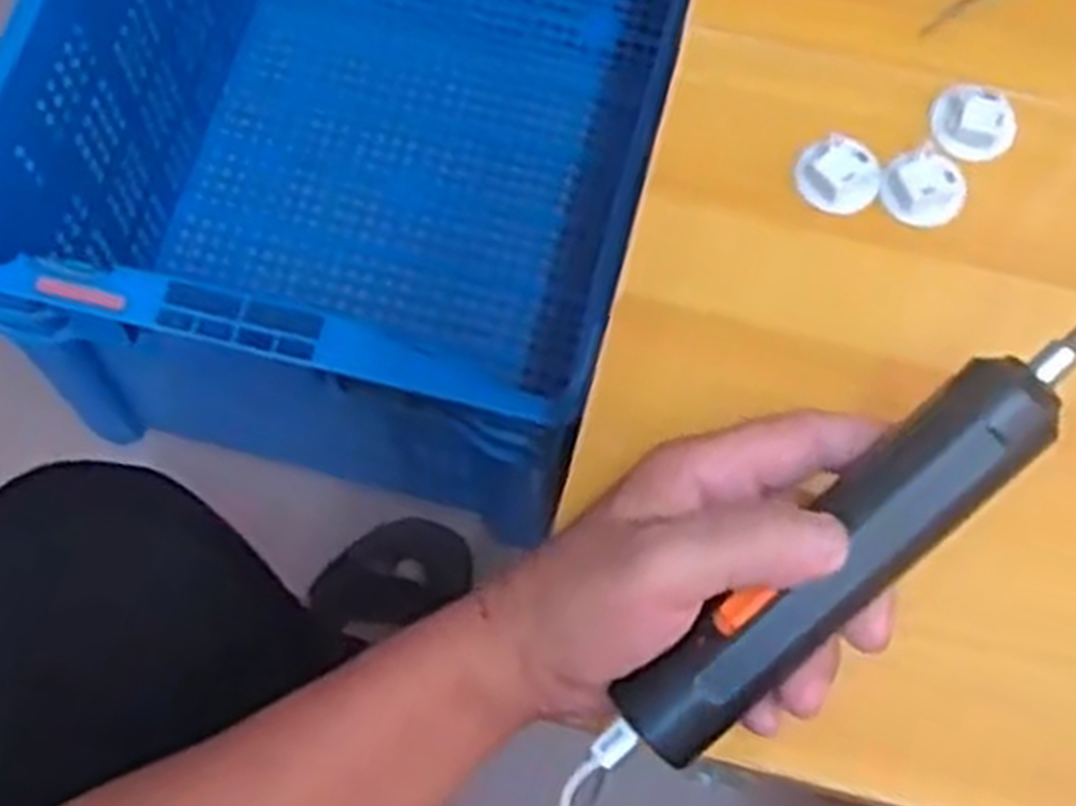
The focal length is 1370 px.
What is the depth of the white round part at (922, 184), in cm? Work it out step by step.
Edge pixels: (878, 192), (968, 192)
Physical size ≈ 3.6 cm
Apparent size = 968 − 878 = 90 px
Depth = focal length × physical size ÷ apparent size = 1370 × 3.6 ÷ 90 = 54.8 cm
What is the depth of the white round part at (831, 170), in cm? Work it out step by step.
Edge pixels: (791, 175), (882, 175)
Physical size ≈ 3.6 cm
Apparent size = 882 − 791 = 91 px
Depth = focal length × physical size ÷ apparent size = 1370 × 3.6 ÷ 91 = 54.2 cm
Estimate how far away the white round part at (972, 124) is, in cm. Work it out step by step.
Edge pixels: (927, 123), (1018, 123)
Physical size ≈ 3.7 cm
Apparent size = 1018 − 927 = 91 px
Depth = focal length × physical size ÷ apparent size = 1370 × 3.7 ÷ 91 = 55.7 cm
